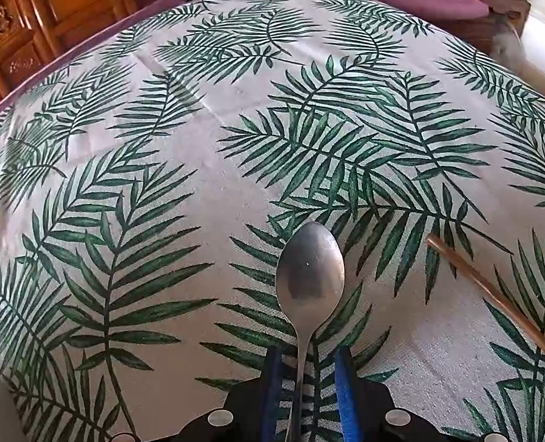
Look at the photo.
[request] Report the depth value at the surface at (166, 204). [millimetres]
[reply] 179
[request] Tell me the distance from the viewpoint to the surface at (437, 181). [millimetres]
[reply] 169
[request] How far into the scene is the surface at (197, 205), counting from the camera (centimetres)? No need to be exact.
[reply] 18
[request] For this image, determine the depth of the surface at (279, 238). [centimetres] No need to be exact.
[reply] 16
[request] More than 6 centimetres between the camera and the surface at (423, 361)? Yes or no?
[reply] Yes
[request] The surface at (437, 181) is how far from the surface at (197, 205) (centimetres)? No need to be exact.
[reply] 14
